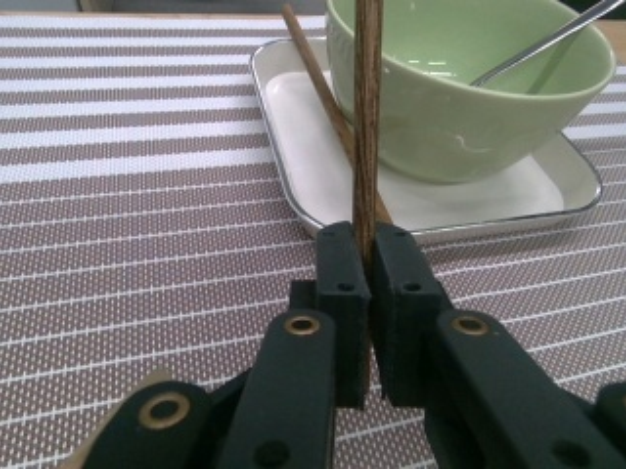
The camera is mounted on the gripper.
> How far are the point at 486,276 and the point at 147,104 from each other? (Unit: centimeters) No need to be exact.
19 centimetres
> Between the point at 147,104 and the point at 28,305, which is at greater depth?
the point at 147,104
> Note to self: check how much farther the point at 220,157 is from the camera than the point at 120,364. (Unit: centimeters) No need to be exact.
7 centimetres
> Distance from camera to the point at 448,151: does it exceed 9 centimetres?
yes
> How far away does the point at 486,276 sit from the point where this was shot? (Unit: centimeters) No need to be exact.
18 centimetres
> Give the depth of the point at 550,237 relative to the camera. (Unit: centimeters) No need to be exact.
20 centimetres
